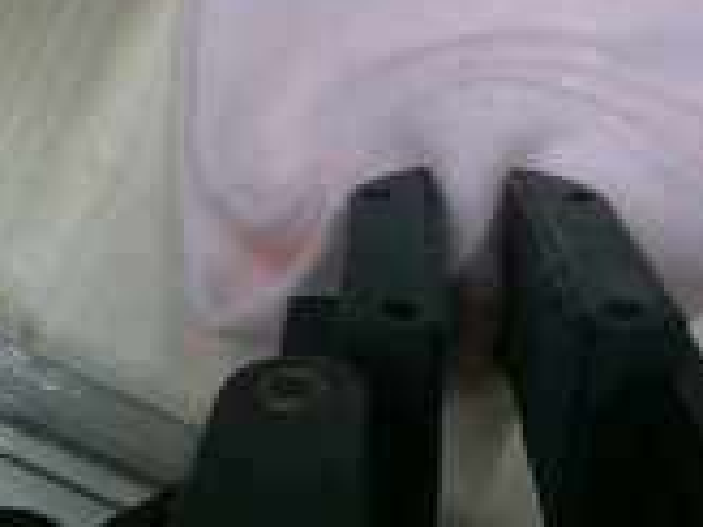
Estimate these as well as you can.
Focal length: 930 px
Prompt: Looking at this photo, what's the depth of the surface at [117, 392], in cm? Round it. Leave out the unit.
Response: 12

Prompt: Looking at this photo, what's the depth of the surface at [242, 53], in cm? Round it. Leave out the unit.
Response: 11

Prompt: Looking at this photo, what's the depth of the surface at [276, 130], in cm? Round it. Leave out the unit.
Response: 11

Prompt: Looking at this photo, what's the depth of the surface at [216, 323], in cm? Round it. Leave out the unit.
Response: 11

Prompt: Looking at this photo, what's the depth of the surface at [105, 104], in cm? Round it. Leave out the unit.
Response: 12

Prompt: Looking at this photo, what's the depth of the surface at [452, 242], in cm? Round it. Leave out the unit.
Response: 10

